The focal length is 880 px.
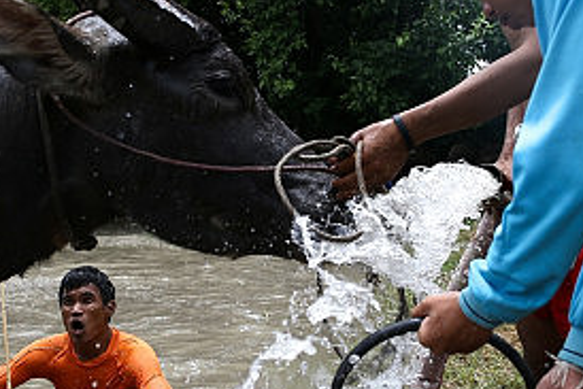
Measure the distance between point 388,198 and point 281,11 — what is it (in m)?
11.0

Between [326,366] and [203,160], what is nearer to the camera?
[203,160]

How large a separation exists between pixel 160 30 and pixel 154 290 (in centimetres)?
625

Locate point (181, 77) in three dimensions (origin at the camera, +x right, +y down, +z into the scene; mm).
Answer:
(-294, -314, 2361)

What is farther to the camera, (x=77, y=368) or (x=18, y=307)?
(x=18, y=307)

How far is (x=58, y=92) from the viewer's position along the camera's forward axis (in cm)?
224

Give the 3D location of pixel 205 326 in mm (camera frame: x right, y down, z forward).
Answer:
(-670, 1028, 6837)

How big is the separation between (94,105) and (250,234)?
54cm

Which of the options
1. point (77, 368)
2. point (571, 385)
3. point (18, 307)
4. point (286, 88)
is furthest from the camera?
point (286, 88)

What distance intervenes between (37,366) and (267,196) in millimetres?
2753

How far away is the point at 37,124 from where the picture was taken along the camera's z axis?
2.29 meters

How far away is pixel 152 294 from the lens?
8136 millimetres

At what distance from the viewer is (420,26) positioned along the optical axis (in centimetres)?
1215

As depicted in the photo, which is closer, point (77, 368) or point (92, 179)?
point (92, 179)

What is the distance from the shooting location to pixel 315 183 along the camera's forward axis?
239 centimetres

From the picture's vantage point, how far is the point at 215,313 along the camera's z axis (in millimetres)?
7250

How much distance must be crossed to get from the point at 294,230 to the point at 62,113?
2.23ft

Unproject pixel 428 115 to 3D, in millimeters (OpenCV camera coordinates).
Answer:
(404, -231, 2563)

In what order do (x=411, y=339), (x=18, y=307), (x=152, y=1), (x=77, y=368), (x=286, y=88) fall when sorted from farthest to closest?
(x=286, y=88) → (x=18, y=307) → (x=77, y=368) → (x=411, y=339) → (x=152, y=1)

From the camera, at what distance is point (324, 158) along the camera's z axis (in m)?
2.36

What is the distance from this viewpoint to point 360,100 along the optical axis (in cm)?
1257

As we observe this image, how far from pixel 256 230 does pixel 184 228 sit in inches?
7.8

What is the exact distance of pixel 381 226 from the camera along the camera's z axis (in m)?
2.35
